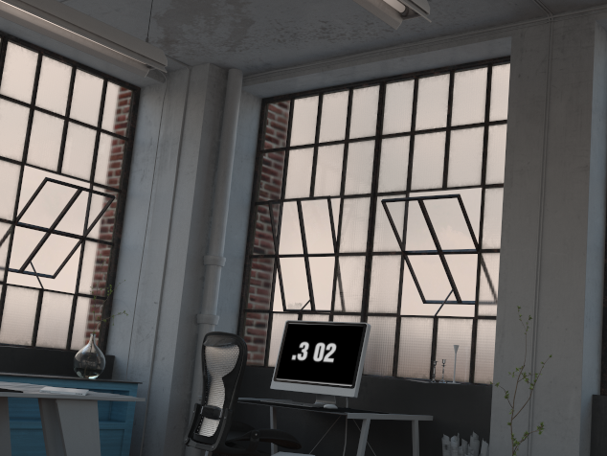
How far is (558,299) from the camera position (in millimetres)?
4948

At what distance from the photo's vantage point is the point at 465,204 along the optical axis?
36009mm

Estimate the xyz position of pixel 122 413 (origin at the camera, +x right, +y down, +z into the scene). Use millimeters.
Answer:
(-1315, 1347, 6254)

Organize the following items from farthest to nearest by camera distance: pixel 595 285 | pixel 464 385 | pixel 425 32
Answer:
pixel 425 32
pixel 464 385
pixel 595 285

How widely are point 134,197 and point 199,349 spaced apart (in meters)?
1.45

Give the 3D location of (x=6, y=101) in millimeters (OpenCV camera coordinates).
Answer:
(-2194, -939, 6423)

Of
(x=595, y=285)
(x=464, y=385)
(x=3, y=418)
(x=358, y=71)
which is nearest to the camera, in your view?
(x=3, y=418)

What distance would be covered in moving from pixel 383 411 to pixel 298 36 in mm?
2717

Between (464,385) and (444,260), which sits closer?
(464,385)

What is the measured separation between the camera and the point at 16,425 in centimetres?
556

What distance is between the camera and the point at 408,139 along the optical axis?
6.28 meters

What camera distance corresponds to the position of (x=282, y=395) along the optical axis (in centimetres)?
638

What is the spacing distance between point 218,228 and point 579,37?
3.05 m

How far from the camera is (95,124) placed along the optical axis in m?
7.02

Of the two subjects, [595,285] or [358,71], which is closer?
[595,285]

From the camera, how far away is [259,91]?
7.13 meters

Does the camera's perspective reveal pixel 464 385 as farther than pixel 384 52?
No

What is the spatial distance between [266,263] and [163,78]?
70.3 inches

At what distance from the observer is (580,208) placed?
497cm

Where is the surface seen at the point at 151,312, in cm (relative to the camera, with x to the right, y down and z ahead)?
(-118, 66, 671)

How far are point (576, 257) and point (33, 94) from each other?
4.20m

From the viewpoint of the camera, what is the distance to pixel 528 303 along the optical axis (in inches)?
199

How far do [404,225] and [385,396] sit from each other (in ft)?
3.90
